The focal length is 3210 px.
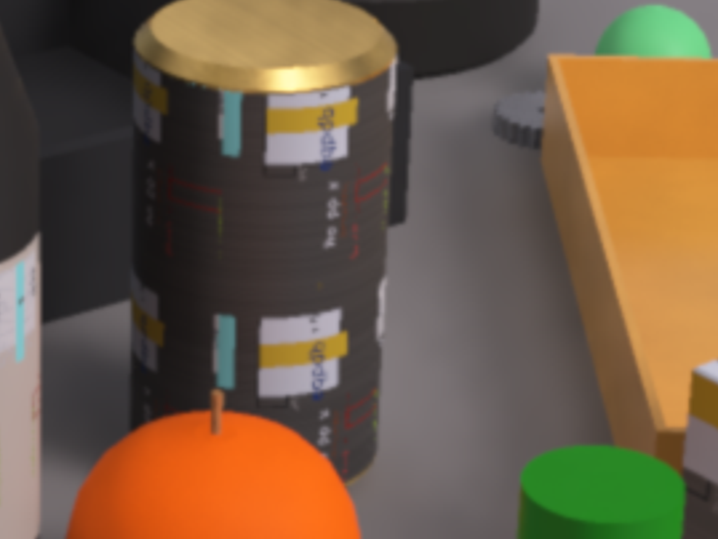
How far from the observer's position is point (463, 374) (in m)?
0.908

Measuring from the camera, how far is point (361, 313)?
32.22 inches

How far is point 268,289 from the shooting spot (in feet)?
2.627

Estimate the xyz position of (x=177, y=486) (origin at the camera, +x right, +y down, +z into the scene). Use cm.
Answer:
(-4.1, 4.9, 71.8)

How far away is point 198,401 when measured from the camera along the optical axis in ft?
2.680

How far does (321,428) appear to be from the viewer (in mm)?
822

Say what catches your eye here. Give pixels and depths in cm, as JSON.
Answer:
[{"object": "can", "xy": [262, 214], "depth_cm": 79.2}]

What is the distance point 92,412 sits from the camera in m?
0.878

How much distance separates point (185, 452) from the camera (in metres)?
0.725

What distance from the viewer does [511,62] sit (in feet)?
3.735
